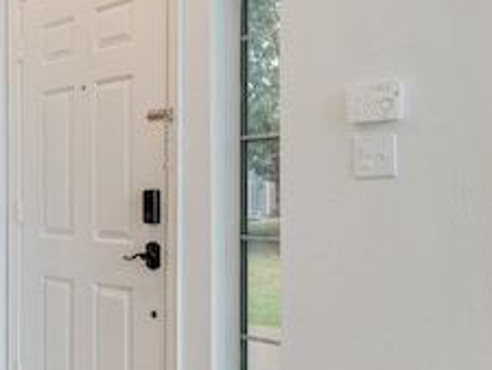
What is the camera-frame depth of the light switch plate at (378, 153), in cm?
164.4
